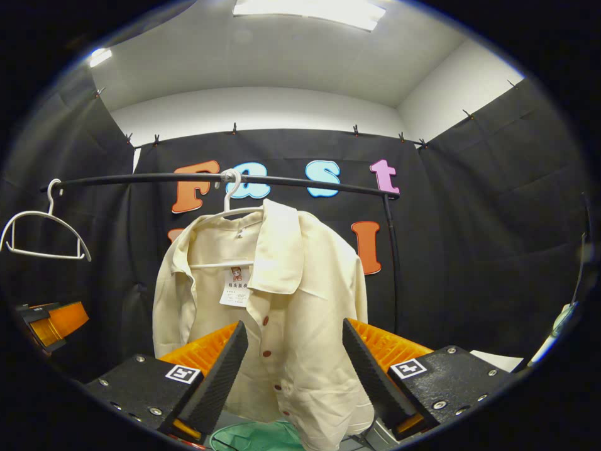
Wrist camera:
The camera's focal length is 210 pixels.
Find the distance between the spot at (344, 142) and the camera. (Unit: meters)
1.272 metres
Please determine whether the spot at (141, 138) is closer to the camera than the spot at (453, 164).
no
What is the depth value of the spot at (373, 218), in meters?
1.144 metres
